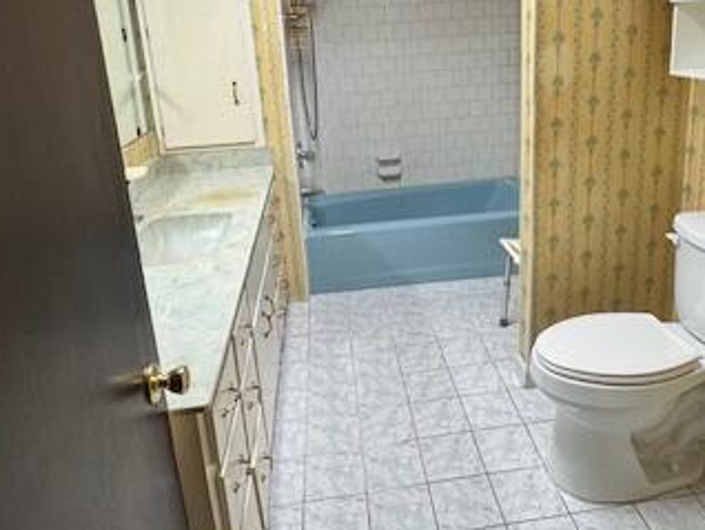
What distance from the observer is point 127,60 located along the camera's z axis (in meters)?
2.51

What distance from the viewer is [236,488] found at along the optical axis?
155 centimetres

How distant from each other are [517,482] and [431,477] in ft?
0.95

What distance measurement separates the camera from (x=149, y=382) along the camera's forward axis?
1.00 m

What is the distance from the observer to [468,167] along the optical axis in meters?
4.14

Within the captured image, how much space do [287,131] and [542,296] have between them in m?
1.46

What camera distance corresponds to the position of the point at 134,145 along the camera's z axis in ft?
8.41

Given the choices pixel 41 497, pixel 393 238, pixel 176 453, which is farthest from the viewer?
pixel 393 238

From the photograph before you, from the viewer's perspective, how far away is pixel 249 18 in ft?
8.76

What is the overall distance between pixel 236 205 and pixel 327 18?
1.87 m

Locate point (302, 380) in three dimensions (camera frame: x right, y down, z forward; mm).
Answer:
(-206, 480, 2769)

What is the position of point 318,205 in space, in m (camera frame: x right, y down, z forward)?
(-0.22, -0.44, 4.06)

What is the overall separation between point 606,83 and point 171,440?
1821mm

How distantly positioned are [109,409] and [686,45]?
202 cm

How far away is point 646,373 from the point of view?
1.77 meters

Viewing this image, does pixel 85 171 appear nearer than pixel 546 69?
Yes

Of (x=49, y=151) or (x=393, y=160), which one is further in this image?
(x=393, y=160)

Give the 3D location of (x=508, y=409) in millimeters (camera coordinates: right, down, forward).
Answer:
(631, 549, 2441)

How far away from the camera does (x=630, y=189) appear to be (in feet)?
7.32

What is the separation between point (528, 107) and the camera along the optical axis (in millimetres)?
2107

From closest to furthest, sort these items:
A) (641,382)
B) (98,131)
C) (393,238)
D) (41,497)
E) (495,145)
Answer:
(41,497)
(98,131)
(641,382)
(393,238)
(495,145)

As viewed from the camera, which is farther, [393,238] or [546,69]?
[393,238]

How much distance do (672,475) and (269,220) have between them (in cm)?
180
